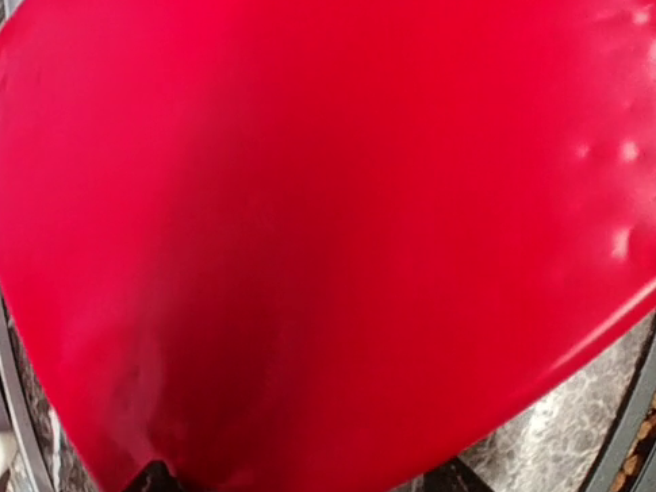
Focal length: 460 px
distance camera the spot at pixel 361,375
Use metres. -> I'd say 0.084 metres.
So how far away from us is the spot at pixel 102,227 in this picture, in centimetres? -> 10.4 centimetres or so.
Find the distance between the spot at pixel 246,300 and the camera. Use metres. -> It's 0.091 metres away.
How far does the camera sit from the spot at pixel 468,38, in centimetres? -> About 8.2 centimetres from the camera.
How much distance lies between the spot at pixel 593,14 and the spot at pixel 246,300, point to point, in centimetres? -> It's about 9.2 centimetres.
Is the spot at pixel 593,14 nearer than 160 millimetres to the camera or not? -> Yes
